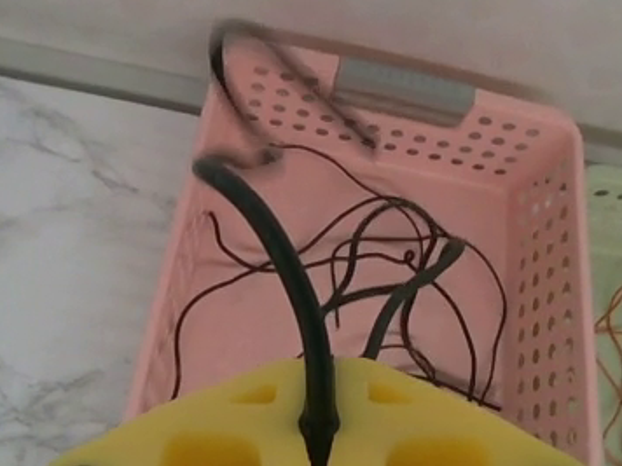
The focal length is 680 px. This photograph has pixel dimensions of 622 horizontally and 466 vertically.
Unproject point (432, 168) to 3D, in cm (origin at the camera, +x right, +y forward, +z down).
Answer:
(7.8, 43.6, -4.2)

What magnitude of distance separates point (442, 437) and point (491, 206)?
0.39m

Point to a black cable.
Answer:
(280,252)

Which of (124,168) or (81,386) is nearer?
(81,386)

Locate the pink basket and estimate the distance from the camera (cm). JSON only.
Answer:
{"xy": [549, 295], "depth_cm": 37.8}

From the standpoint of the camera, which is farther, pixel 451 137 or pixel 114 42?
pixel 114 42

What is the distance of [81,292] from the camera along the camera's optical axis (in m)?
0.39

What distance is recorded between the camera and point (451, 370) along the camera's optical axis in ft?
1.32

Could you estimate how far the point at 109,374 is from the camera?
1.225ft

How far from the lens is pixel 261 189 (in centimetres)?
42.3

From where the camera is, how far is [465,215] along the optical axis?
43.9 centimetres

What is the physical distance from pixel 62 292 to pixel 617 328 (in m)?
0.34

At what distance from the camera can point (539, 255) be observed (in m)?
0.40

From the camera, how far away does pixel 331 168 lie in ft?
1.43

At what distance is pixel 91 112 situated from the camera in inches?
16.84

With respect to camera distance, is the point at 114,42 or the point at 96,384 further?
the point at 114,42

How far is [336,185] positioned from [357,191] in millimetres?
14

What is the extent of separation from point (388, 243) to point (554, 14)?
6.45 inches

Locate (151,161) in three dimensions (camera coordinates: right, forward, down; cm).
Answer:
(-9.9, 42.3, -4.5)
